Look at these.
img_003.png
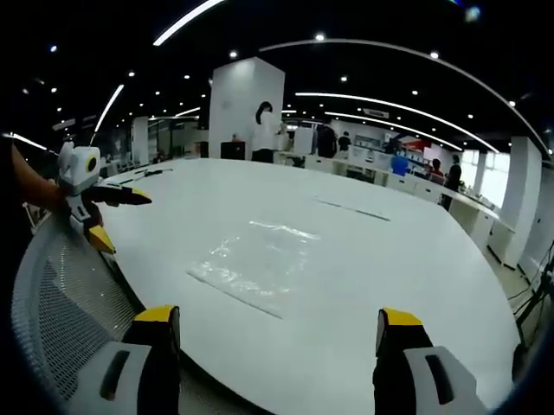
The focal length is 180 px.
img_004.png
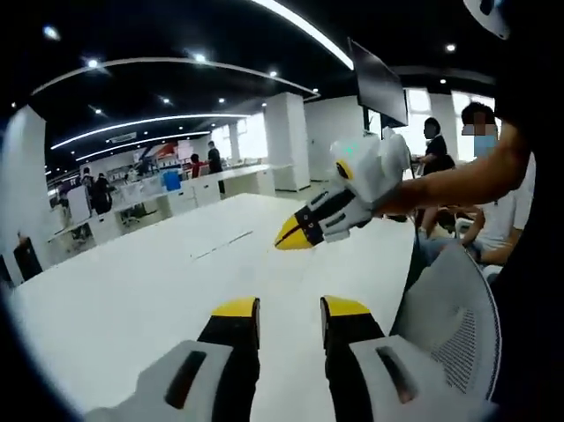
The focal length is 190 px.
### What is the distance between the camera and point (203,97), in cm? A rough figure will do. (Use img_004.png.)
Depth: 394 centimetres.

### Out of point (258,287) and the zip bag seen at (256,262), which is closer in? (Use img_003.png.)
It looks like point (258,287) is nearer.

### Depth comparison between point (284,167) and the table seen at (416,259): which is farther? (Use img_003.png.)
Looks like point (284,167).

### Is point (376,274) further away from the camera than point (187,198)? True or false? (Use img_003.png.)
False

